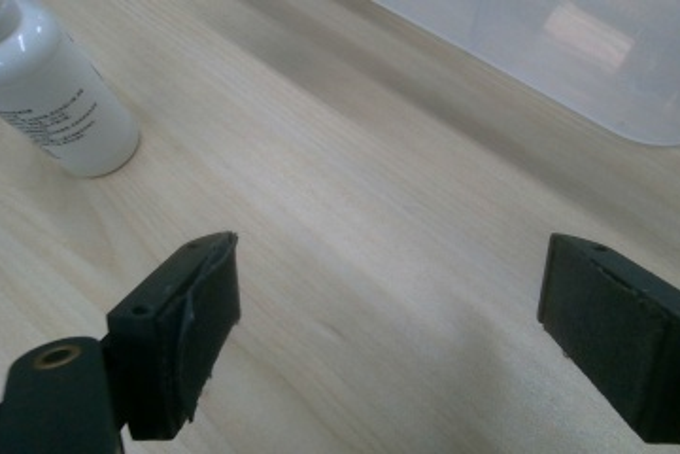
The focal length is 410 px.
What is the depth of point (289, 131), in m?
0.157
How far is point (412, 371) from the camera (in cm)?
12.1
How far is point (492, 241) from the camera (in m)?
0.137
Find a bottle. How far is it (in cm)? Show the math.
Position in the image: (55, 89)
Edge pixels: (7, 122), (72, 39)
Size in the image = √((72 − 7)² + (122 − 39)²) = 105 px
True size ≈ 3.1 cm
Distance from the camera = focal length × true size / size in the image = 410 × 3.1 / 105 = 12.1 cm
